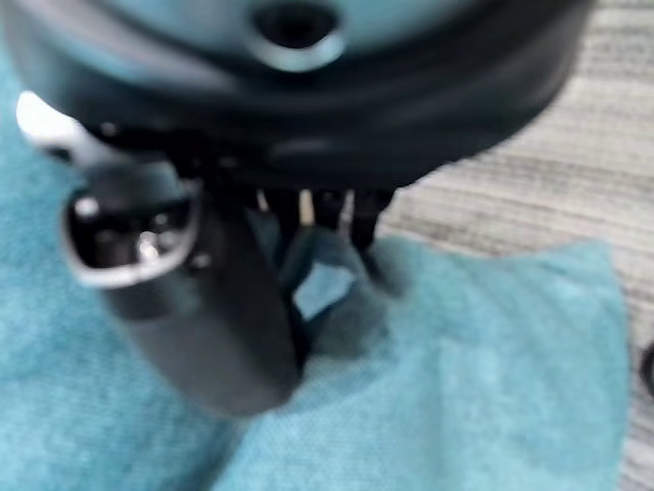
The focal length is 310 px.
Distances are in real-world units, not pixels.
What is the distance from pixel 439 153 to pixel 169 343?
0.072 metres

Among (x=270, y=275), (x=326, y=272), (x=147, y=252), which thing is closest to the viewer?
(x=147, y=252)

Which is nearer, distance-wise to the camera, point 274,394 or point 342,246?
point 274,394

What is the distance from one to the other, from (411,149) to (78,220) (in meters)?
0.067

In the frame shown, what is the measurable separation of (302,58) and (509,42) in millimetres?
30

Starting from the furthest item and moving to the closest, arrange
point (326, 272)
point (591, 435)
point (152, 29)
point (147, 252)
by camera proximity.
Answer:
point (591, 435)
point (326, 272)
point (147, 252)
point (152, 29)

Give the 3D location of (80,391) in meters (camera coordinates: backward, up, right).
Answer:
(-0.083, -0.036, -0.066)

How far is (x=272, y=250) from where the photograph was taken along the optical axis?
10.4 centimetres

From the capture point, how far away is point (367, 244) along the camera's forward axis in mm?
128

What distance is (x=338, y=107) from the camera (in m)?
0.052

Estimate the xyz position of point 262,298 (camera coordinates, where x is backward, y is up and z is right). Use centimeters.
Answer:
(-8.1, -1.1, -1.7)

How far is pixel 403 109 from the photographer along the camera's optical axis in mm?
52

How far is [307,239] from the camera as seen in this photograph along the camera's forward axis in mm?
114

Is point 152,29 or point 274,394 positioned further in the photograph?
point 274,394

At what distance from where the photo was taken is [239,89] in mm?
49

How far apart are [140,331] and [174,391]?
26mm

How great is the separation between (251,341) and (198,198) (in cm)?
3.9

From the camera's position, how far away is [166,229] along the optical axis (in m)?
0.063

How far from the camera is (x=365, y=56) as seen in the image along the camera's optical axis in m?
0.046

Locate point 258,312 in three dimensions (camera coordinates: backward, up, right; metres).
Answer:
(-0.081, -0.015, -0.018)

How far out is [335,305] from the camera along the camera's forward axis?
10.8 centimetres

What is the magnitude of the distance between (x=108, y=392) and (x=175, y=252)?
0.049 meters
